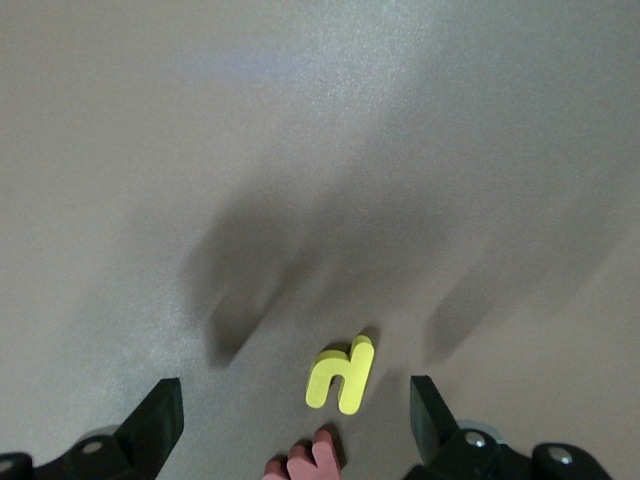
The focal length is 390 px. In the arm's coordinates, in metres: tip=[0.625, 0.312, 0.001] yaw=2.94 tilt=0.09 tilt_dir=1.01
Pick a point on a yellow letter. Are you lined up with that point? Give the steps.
Yellow letter: pixel (332, 364)
Spot straight below the gripper: (297, 376)
Gap right in the image ≈ 0.015 m
Gap up in the image ≈ 0.010 m
Image right, in the arm's axes = (cos(yaw), sin(yaw)) = (cos(2.94), sin(2.94)) = (-0.980, 0.200)
Image up, in the arm's axes = (-sin(yaw), cos(yaw)) = (-0.200, -0.980)
Move = gap right × image right + gap up × image up = 0.015 × (-0.980, 0.200) + 0.010 × (-0.200, -0.980) = (-0.017, -0.007) m
Target = tip + move = (0.625, 0.312) + (-0.017, -0.007) = (0.608, 0.305) m
Distance to move = √((-0.017)² + (-0.007)²) = 0.018 m
Lined up (within 0.02 m)? 0.018 < 0.02, so yes
